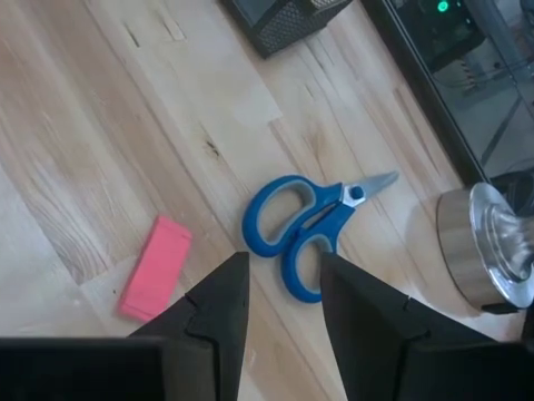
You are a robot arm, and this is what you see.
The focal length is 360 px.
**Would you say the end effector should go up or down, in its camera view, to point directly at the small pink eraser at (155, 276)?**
down

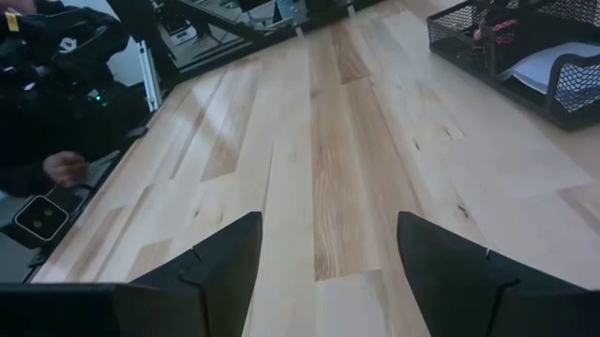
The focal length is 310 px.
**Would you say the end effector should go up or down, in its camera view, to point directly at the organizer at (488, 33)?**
up

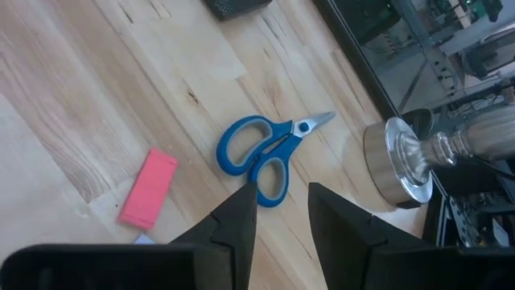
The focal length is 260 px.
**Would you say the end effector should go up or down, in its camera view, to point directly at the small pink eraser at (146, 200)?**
down

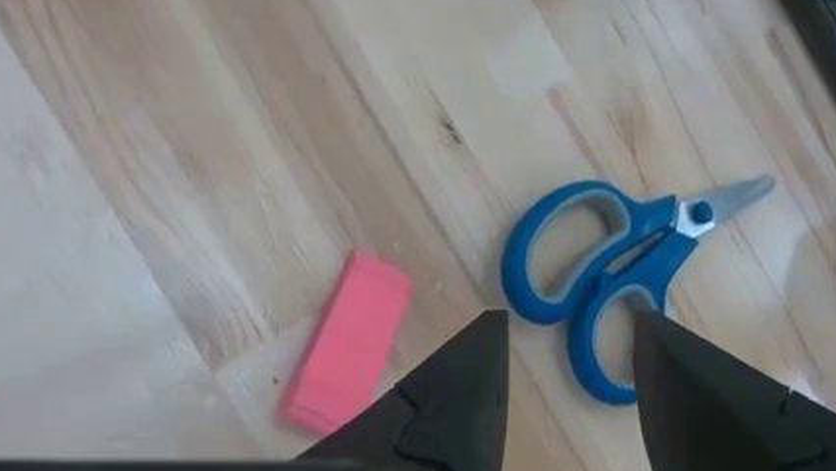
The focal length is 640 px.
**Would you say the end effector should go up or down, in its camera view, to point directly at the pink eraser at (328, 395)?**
down

